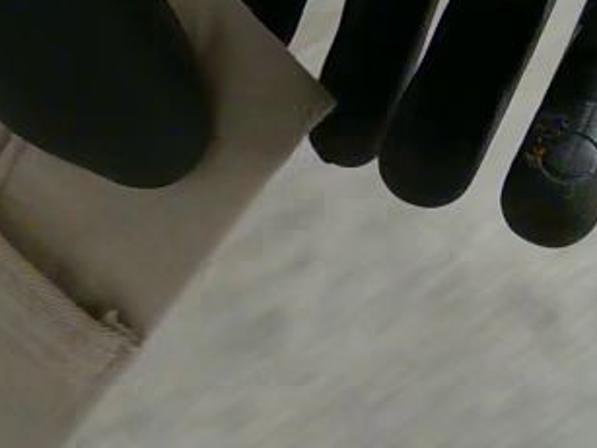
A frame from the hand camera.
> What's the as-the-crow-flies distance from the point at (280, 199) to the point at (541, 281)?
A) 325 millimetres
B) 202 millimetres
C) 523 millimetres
B)
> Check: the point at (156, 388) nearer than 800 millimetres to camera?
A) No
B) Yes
B)
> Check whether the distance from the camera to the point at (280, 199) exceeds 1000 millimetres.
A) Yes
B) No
B)
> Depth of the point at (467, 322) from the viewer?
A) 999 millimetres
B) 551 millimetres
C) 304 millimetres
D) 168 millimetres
B)
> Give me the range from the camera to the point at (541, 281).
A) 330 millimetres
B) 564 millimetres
B)
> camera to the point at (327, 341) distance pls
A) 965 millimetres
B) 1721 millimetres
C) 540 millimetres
C)
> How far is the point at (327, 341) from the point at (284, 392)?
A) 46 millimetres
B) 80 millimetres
A)
